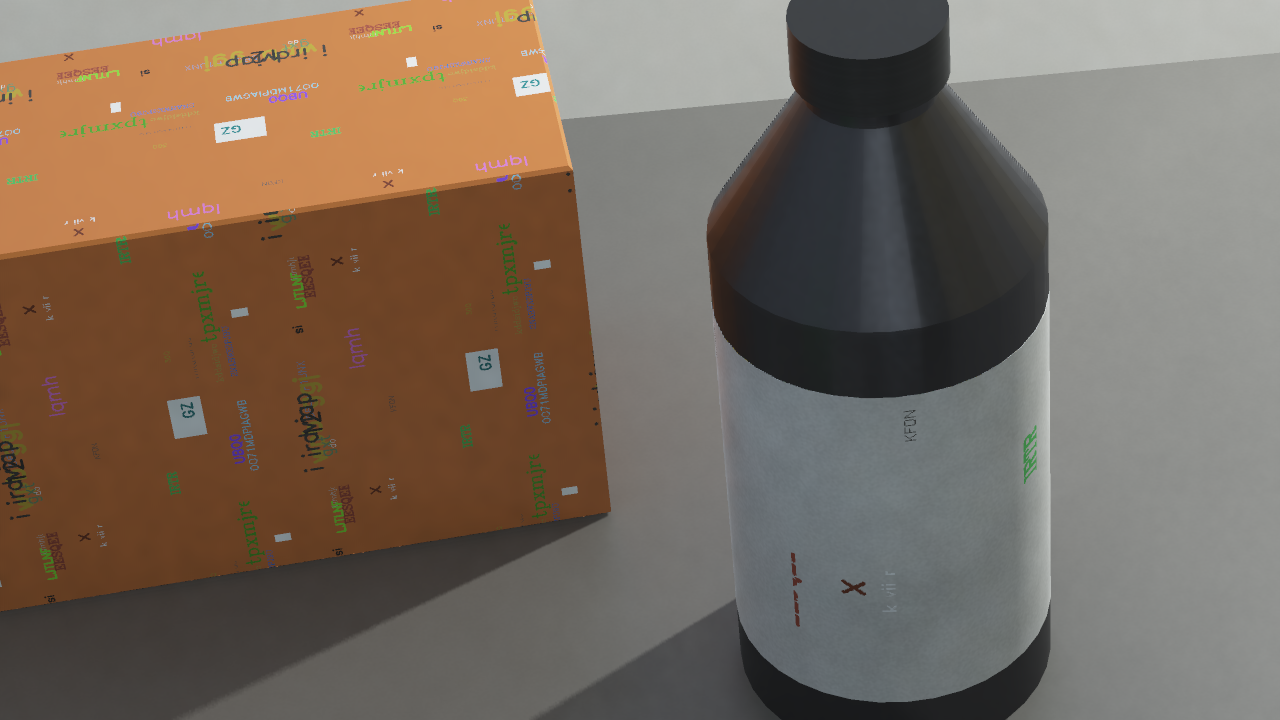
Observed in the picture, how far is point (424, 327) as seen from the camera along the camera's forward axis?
754mm

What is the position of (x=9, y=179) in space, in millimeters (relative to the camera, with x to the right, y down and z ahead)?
(-132, -38, 746)

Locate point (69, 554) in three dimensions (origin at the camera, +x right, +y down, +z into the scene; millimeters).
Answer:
(-125, 43, 779)

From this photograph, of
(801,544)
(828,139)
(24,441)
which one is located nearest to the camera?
(828,139)

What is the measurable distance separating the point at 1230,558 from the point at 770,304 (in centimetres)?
15.4

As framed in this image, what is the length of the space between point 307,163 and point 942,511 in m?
0.154

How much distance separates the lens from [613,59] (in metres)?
1.157

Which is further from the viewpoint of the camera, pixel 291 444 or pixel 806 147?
pixel 291 444

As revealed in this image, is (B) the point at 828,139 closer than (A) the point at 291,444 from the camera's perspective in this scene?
Yes

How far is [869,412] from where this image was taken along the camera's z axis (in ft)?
2.211

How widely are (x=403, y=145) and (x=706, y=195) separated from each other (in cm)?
15.4

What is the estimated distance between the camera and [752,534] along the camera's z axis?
2.345 feet

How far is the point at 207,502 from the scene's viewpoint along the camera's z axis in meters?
0.775

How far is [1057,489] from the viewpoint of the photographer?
791 millimetres

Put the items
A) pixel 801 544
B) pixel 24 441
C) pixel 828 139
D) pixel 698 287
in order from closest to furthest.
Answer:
pixel 828 139
pixel 801 544
pixel 24 441
pixel 698 287

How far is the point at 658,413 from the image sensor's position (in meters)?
0.821

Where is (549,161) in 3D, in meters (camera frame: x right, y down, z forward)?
(-0.019, -0.041, 0.736)

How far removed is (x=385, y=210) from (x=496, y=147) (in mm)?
27

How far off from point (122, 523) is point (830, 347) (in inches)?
7.42

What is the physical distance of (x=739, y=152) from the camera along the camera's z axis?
896 mm

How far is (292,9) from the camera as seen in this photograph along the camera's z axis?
1.139m

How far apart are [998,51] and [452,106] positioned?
441 millimetres

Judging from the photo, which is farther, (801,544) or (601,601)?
(601,601)
